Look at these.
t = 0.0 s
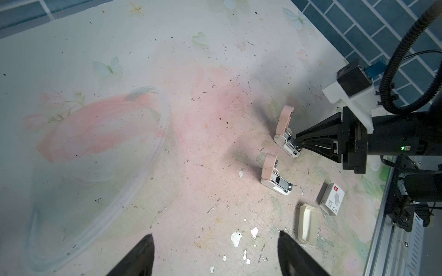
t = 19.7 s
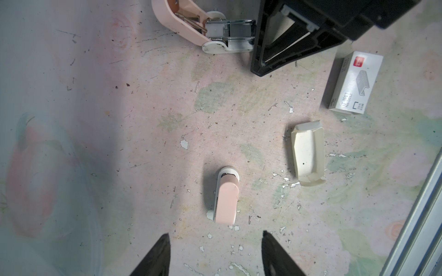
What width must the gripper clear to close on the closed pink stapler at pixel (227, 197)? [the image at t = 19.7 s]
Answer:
2.7 centimetres
